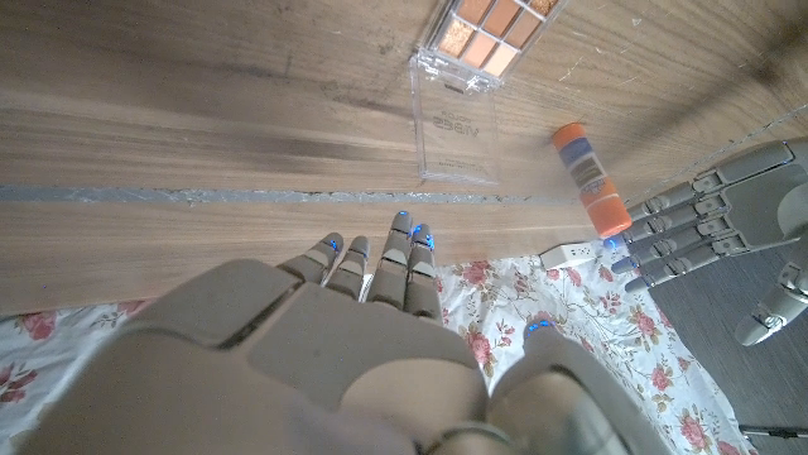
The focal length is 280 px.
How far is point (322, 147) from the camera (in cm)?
22.2
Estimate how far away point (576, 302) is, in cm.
77.2
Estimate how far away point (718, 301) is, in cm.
151.1
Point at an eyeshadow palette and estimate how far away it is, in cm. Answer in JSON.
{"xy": [484, 30], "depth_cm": 16.4}
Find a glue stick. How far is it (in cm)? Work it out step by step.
Pixel: (601, 201)
Edge pixels: (564, 126), (617, 232)
Size in the image = √((617 - 564)² + (232 - 126)²) = 119 px
True size ≈ 10.6 cm
Depth = focal length · true size / size in the image = 280 · 10.6 / 119 = 24.9 cm
